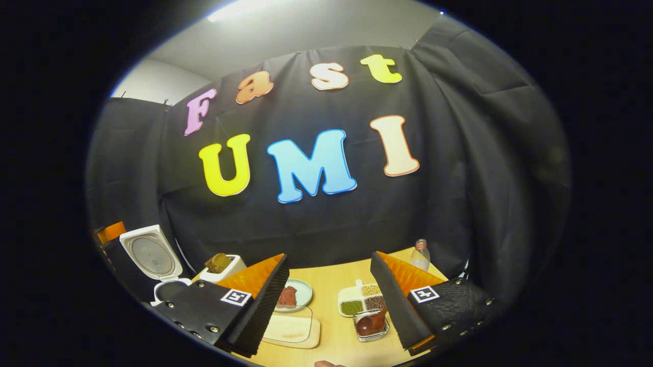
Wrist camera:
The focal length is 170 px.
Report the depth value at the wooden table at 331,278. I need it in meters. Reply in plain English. Maybe 0.543 metres.
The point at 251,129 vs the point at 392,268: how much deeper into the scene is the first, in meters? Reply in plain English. The point at 251,129 is 0.554 metres farther back.
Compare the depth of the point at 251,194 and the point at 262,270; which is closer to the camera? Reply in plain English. The point at 262,270, it seems.
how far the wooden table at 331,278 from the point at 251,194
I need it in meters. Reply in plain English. About 0.526 metres, straight-line.
